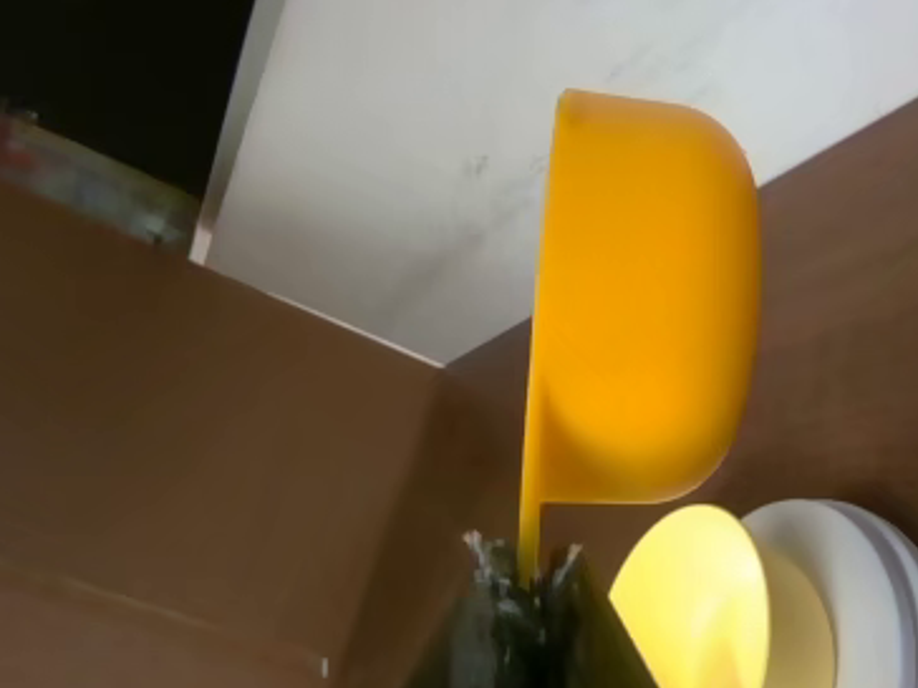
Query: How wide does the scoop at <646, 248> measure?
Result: Roughly 2.9 cm.
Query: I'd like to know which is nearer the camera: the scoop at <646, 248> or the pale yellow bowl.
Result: That's the scoop.
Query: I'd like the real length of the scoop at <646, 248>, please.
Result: Estimated 5.5 cm.
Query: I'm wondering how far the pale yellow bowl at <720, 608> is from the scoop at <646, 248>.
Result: The distance is about 33.0 cm.
